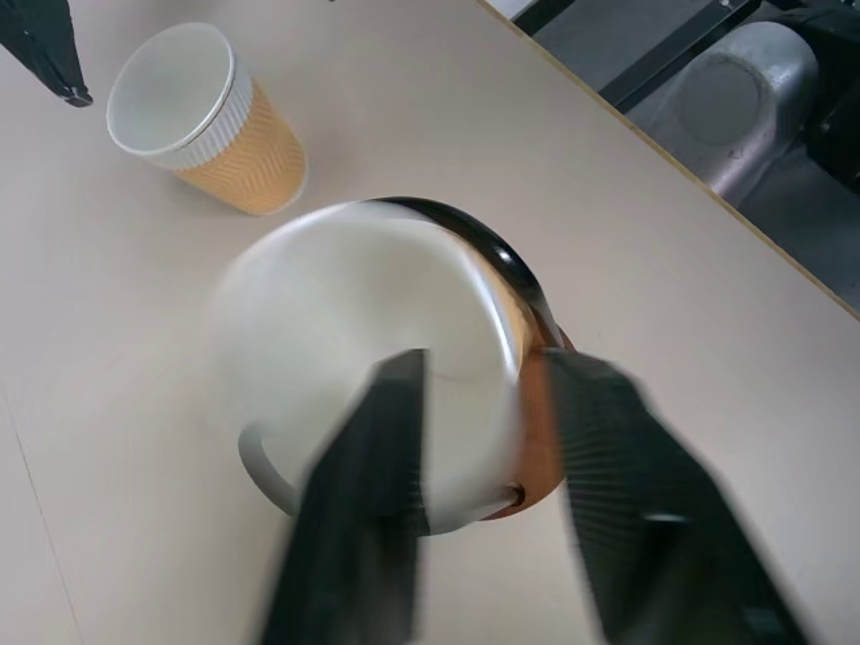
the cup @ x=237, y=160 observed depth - 26cm
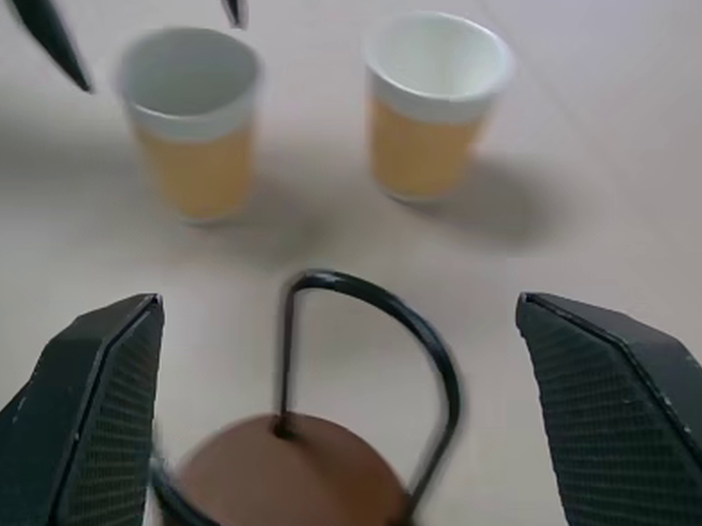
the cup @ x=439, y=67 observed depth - 38cm
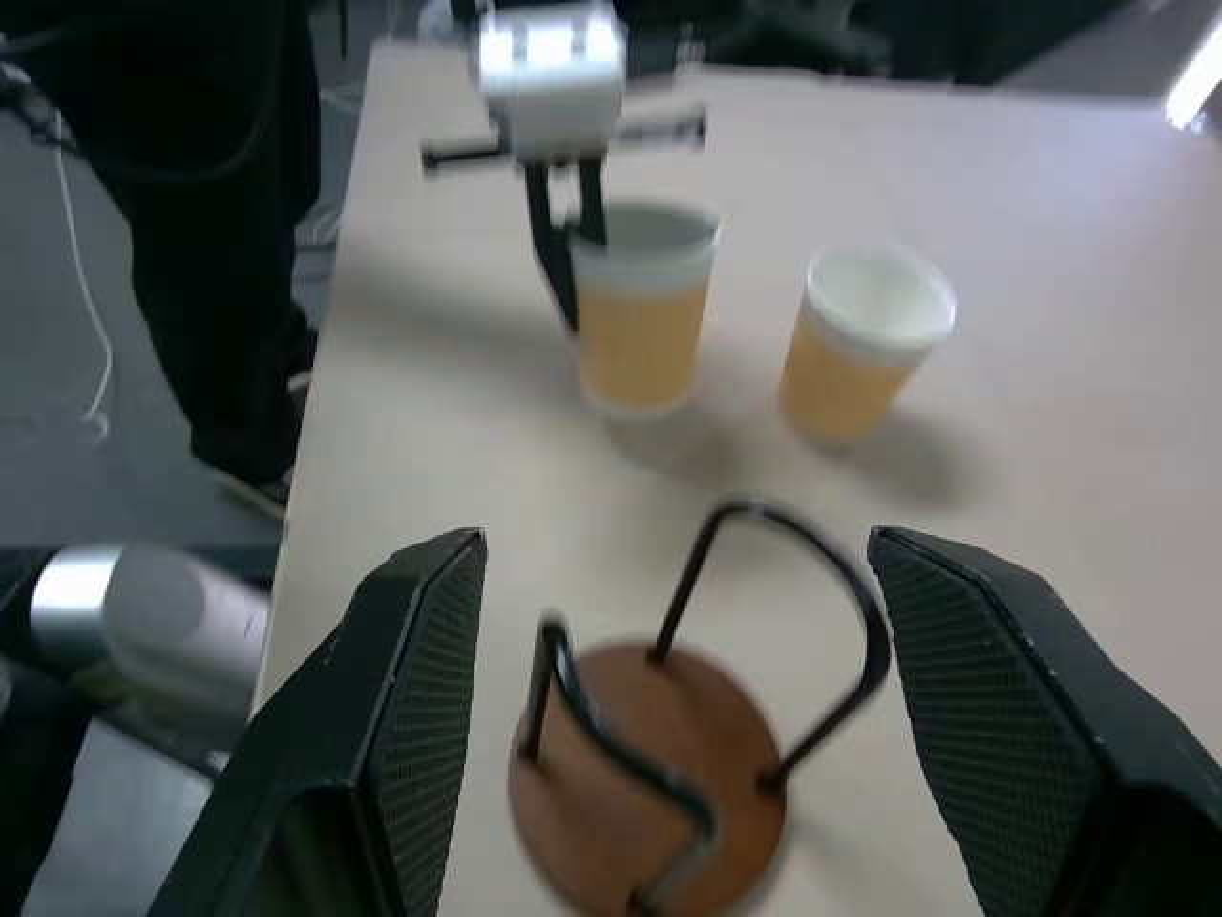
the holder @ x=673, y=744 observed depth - 28cm
